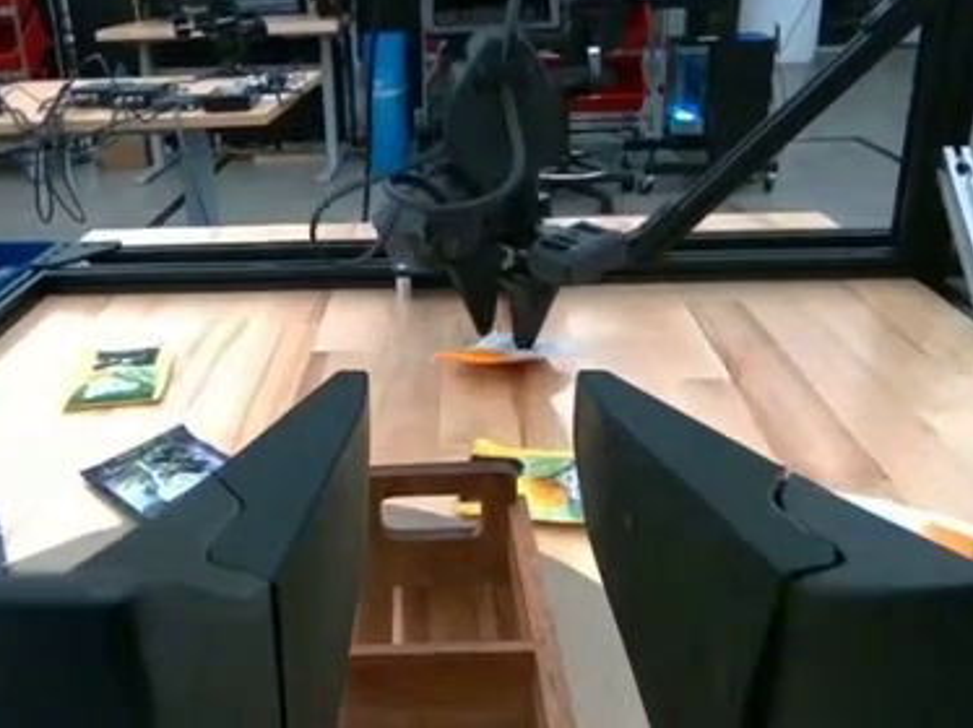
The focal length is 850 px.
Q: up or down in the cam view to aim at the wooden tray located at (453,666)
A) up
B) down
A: B
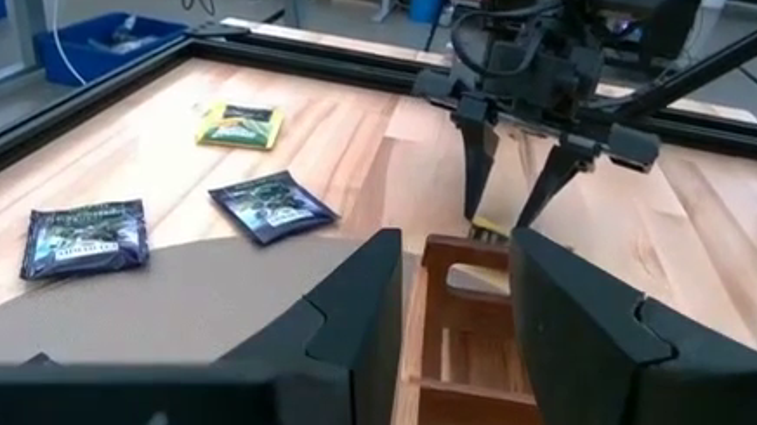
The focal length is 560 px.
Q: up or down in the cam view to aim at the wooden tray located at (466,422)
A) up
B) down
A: B
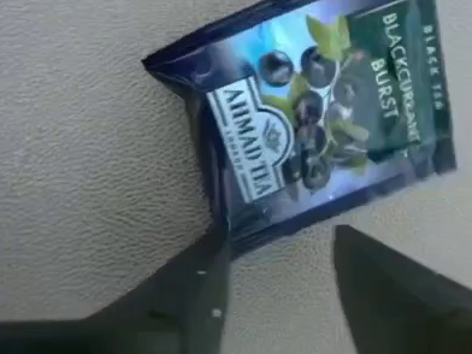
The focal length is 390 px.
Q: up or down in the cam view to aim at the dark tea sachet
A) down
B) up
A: B
